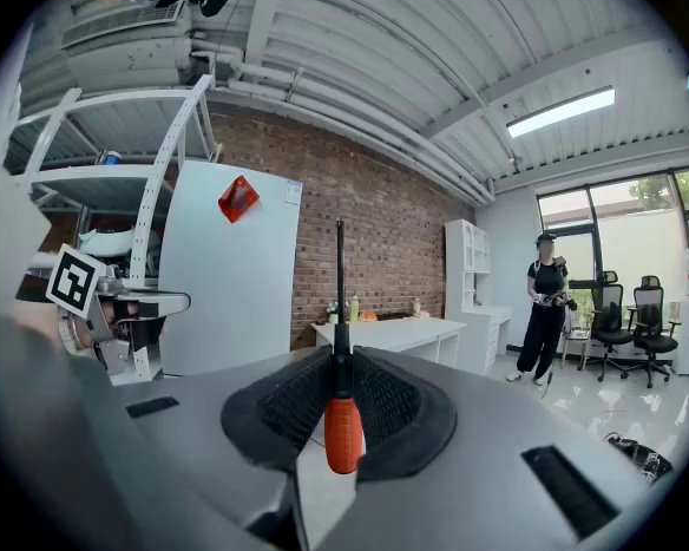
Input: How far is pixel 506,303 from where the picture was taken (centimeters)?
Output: around 225.0 centimeters
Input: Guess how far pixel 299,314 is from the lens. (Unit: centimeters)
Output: around 134.2 centimeters
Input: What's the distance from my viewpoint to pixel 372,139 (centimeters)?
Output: around 145.8 centimeters
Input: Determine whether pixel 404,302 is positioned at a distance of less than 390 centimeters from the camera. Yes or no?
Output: yes
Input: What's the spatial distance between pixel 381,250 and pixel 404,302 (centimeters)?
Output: around 62.2 centimeters
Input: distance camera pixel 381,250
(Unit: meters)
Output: around 1.711 meters
